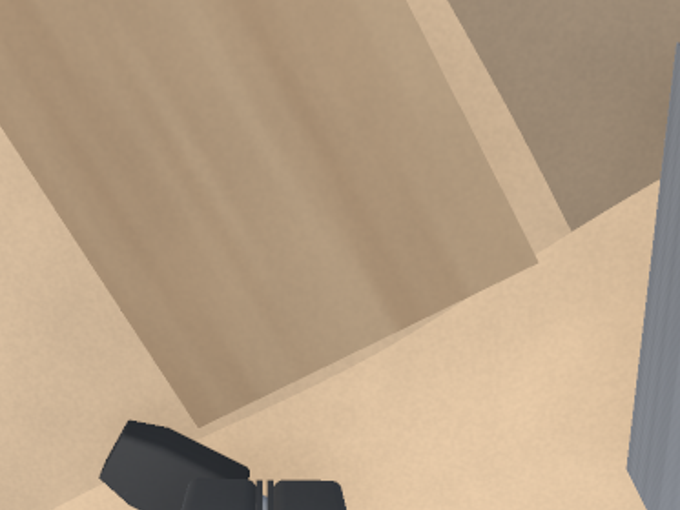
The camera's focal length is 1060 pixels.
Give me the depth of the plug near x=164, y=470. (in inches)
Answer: 6.0 inches
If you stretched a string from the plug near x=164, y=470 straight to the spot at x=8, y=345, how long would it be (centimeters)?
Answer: 3.0 centimeters
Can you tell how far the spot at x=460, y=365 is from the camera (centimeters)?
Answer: 15.6 centimeters
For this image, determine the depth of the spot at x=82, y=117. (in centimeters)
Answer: 12.0 centimeters
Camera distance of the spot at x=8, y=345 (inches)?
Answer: 6.1 inches
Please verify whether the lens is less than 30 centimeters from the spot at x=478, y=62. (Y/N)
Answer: Y
